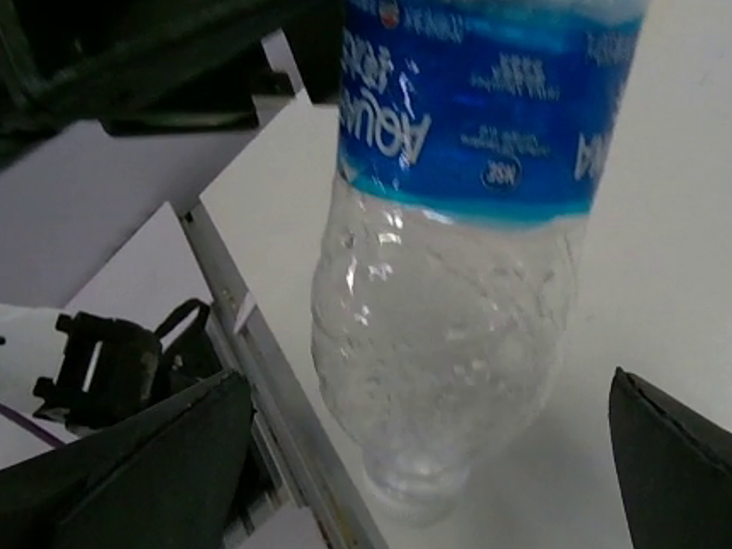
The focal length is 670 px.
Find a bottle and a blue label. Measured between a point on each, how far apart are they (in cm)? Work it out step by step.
Bottle: pixel (488, 48), depth ≈ 11.8 cm
Blue label: pixel (478, 106), depth ≈ 12.4 cm
Difference across the image ≈ 0.9 cm
Depth difference = 12.4 - 11.8 = 0.6 cm
Distance = sqrt(difference across the image^2 + depth difference^2) = sqrt(0.9^2 + 0.6^2) = 1.1 cm
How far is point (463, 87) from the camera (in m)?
0.123
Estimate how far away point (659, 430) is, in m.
0.115
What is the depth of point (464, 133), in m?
0.127
